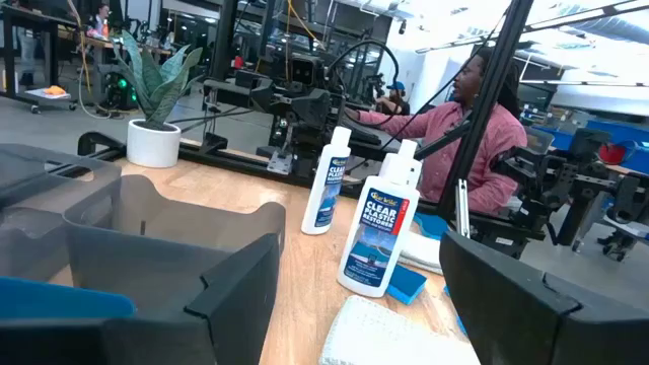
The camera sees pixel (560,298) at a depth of 2.4 in.
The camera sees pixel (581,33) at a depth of 147.0 in.
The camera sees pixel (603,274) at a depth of 116.5 in.
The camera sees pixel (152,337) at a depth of 1.7 in.
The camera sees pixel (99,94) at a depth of 158.1 in.
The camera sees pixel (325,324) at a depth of 13.8 in.
